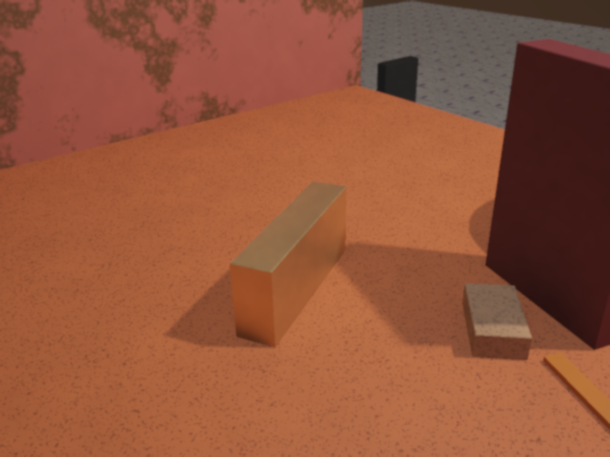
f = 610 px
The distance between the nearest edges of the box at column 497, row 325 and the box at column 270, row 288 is 12.5 centimetres.
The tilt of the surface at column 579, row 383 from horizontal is 1 degree.
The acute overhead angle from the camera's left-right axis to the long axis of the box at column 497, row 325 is 83 degrees.
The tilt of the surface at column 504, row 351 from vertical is 0 degrees.
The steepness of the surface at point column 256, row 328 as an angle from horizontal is 90 degrees.
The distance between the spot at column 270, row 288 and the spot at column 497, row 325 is 17.6 centimetres.
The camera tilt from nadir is 62 degrees.
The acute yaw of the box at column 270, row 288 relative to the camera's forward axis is 24 degrees.
